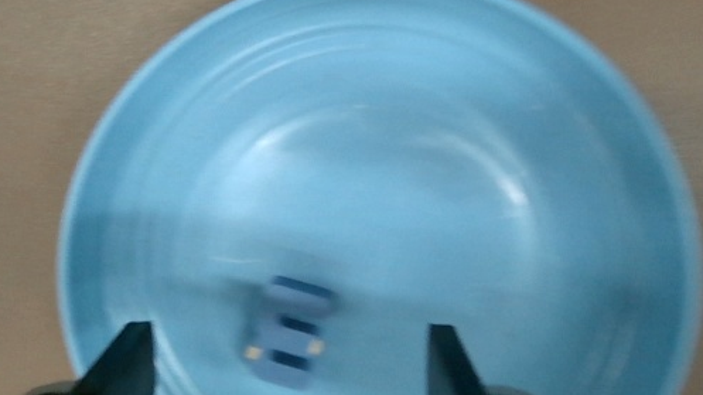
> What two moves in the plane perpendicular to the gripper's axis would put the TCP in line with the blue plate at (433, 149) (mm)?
Right by 47 millimetres / up by 62 millimetres.
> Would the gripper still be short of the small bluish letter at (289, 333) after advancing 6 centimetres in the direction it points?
No.
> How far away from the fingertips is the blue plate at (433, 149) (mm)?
83 millimetres.
